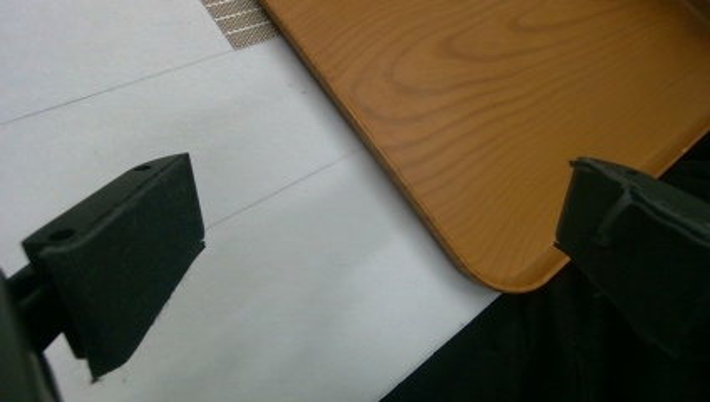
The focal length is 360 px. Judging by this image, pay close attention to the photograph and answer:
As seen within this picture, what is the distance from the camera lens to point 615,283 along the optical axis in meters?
0.07

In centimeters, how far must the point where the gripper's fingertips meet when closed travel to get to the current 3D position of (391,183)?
9.5

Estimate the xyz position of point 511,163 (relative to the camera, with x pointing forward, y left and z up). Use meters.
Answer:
(0.220, -0.095, 0.023)

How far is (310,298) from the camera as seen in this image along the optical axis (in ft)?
0.55

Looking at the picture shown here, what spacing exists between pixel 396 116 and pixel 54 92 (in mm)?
176

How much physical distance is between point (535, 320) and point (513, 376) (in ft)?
0.11

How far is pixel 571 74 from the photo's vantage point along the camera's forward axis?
0.27 metres

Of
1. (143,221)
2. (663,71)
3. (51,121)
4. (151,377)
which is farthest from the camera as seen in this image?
(663,71)

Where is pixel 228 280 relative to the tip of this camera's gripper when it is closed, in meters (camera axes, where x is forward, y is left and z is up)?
(0.054, 0.061, -0.040)

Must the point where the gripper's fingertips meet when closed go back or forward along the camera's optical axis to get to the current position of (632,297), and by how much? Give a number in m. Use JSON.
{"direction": "back", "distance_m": 0.039}

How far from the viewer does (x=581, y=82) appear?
26.4cm

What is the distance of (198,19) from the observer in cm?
21.7

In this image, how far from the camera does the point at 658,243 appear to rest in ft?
0.21

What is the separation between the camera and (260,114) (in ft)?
0.66

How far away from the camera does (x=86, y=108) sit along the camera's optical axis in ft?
0.58

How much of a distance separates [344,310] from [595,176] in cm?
12.1

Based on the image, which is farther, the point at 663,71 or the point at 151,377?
the point at 663,71

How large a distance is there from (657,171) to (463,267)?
0.16 meters

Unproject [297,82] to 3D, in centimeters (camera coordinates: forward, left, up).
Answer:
(21.5, 3.4, 7.0)

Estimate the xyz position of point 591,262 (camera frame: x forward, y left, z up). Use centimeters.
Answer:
(7.9, -5.2, -1.3)

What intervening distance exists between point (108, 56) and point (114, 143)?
5.5 cm

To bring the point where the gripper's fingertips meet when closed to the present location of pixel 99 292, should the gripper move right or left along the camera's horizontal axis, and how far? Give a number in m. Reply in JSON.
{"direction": "left", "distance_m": 0.046}

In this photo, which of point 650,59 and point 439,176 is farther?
point 650,59

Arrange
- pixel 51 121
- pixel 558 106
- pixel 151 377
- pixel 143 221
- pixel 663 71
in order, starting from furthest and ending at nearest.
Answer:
1. pixel 663 71
2. pixel 558 106
3. pixel 51 121
4. pixel 151 377
5. pixel 143 221

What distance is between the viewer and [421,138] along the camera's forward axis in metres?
0.21

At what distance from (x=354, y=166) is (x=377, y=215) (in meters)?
0.03
